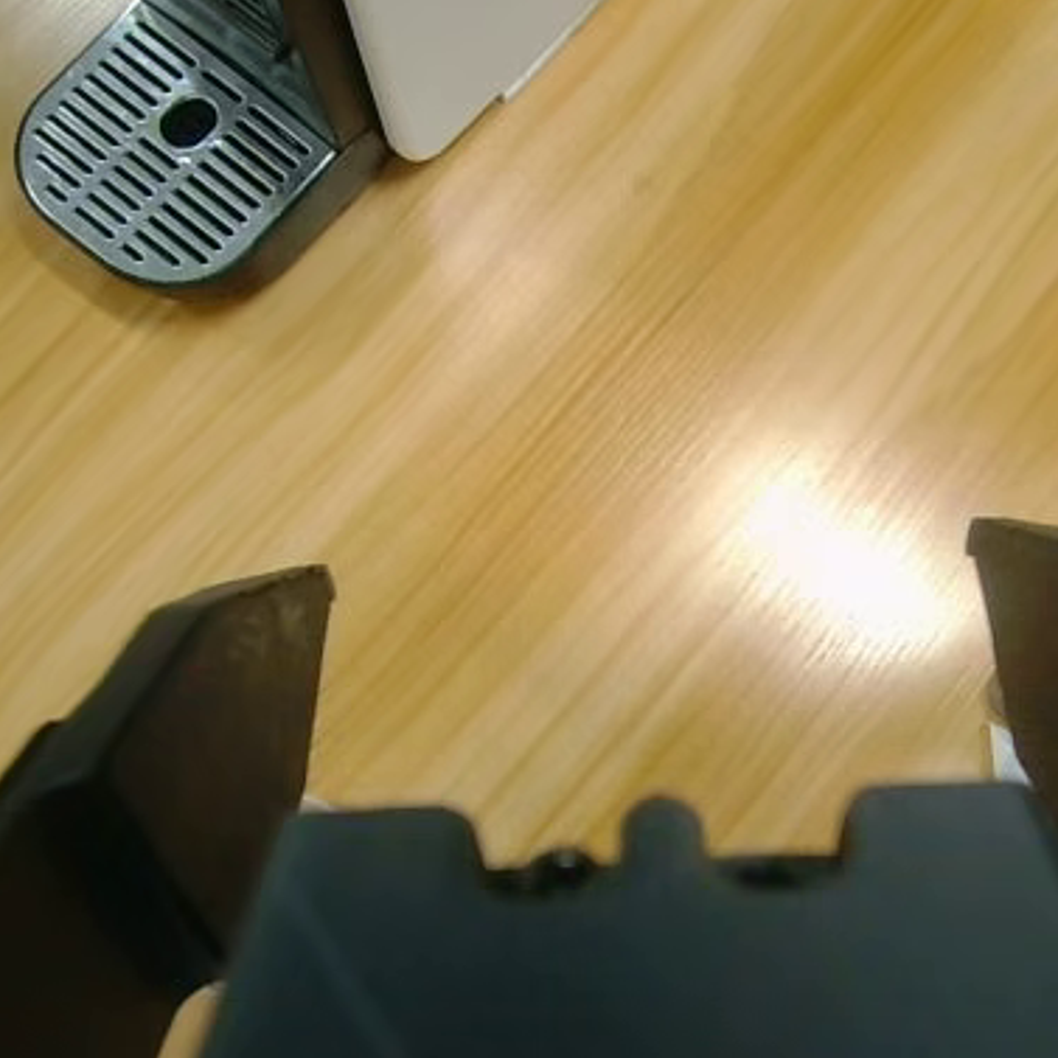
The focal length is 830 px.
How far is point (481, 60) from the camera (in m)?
0.277
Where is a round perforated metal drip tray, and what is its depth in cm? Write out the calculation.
Position in the image: (155, 152)
Edges: (59, 77), (259, 236)
Span in the image = √((259 − 59)² + (236 − 77)²) = 256 px
True span ≈ 8.1 cm
Depth = focal length × true span / span in the image = 830 × 8.1 / 256 = 26.3 cm
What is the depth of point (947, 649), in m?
0.305
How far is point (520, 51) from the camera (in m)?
0.291
